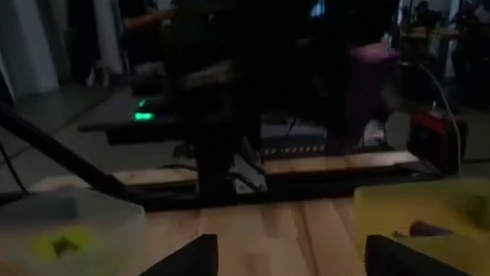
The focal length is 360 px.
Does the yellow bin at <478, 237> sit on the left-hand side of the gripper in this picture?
no

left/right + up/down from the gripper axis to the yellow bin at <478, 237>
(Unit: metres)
It's 0.216 metres right and 0.121 metres down.

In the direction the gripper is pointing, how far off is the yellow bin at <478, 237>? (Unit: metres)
I'd say 0.233 metres.

